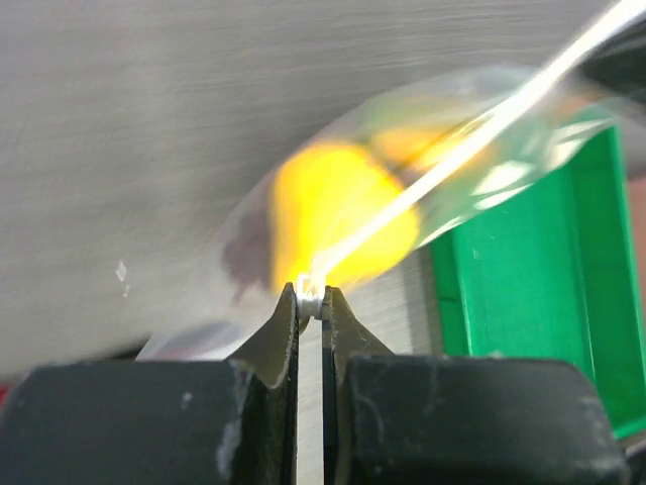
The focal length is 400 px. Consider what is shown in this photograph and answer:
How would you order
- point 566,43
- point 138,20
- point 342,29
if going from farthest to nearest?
point 566,43 > point 342,29 > point 138,20

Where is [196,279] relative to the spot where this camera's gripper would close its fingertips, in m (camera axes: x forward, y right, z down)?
(0.211, -0.113, 0.013)

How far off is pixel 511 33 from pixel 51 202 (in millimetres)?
538

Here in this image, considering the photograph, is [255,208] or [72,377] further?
[255,208]

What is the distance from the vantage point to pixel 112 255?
1.112ft

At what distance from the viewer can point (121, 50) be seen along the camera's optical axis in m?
0.35

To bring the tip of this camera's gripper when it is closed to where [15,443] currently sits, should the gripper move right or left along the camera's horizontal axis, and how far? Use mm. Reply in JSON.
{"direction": "left", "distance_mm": 20}

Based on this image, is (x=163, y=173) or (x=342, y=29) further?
(x=342, y=29)

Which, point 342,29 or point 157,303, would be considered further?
point 342,29

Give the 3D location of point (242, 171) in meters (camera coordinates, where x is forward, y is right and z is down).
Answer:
(0.377, -0.077, -0.070)

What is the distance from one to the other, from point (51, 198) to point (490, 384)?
382mm

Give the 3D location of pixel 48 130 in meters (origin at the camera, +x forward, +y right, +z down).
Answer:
(0.327, -0.230, -0.095)

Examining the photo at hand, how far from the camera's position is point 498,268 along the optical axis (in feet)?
1.53

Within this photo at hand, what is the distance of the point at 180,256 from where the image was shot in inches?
14.04

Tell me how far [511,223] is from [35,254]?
0.49 meters

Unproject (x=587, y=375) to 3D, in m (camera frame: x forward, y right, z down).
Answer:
(0.500, 0.337, 0.167)

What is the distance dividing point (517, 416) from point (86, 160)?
1.260ft

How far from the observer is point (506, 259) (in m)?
0.47

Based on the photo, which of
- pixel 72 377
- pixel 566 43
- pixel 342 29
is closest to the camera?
pixel 72 377

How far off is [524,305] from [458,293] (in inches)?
5.62

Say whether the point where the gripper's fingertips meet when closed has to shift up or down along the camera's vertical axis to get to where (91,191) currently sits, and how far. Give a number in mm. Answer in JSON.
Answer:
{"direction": "up", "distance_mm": 64}

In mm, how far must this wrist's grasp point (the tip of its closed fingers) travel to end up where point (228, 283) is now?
222

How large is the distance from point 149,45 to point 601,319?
589 mm

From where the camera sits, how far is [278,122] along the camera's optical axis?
1.280 feet

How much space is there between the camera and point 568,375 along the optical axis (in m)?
0.03

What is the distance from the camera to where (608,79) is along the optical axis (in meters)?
0.12

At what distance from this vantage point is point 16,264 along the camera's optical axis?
1.038 ft
